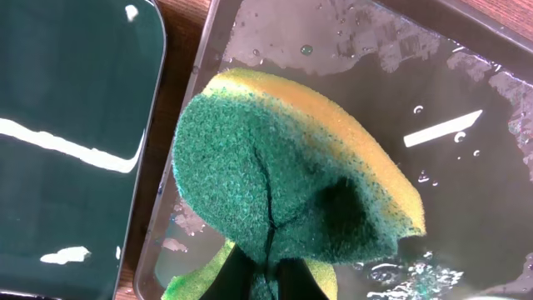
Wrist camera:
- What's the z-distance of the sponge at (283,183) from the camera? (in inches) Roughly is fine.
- About 3 inches
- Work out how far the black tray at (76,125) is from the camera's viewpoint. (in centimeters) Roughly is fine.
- About 17 centimeters
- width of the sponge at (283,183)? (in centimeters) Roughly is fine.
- About 7 centimeters
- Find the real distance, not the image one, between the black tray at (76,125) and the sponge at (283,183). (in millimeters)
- About 156 millimeters
